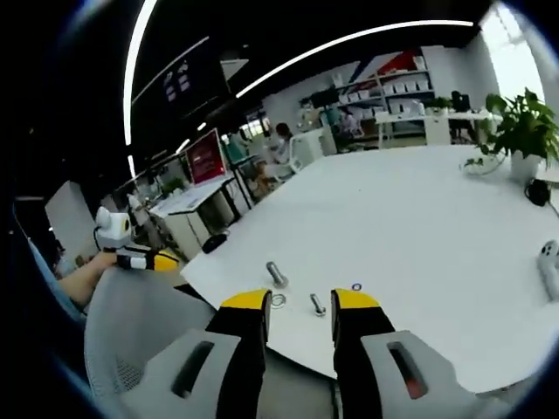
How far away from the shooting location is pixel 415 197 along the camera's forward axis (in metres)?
0.492

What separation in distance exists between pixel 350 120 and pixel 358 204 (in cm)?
427.2

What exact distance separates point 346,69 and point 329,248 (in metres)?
6.206

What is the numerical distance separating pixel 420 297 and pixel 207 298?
49.5 cm

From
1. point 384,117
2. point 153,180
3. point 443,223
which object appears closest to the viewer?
point 443,223

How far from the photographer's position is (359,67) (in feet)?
13.579

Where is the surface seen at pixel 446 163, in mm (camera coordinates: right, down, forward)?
(688, -209, 596)

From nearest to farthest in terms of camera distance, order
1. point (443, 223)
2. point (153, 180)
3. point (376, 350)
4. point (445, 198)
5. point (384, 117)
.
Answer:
point (376, 350) < point (443, 223) < point (445, 198) < point (384, 117) < point (153, 180)

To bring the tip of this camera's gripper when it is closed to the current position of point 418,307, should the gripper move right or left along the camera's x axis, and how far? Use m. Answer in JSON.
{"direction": "right", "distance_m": 0.198}

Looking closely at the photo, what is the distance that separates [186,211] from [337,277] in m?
0.648

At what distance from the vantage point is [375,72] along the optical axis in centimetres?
392.7

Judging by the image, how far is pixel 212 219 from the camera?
2633mm

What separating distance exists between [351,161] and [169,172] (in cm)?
516.3

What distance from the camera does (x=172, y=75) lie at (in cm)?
59.2

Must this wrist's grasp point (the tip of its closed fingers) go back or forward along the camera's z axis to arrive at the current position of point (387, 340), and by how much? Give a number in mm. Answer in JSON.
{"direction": "back", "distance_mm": 76}

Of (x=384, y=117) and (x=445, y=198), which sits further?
(x=384, y=117)

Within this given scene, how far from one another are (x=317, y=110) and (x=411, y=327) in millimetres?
4802

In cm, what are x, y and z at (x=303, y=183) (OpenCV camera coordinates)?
(5.6, -13.7, 94.9)

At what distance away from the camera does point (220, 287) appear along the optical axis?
17.74 inches

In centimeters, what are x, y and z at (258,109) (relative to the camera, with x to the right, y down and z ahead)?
(-107.0, -311.9, 506.6)

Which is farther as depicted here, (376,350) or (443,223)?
(443,223)

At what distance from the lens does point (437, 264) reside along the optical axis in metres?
0.273

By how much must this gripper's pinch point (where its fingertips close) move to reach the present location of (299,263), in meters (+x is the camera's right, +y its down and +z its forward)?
(0.005, 0.075, 0.317)

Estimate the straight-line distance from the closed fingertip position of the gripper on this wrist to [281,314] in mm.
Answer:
247

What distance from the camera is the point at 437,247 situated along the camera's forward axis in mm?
308

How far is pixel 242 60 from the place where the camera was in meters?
2.523

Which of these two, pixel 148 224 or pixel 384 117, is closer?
pixel 384 117
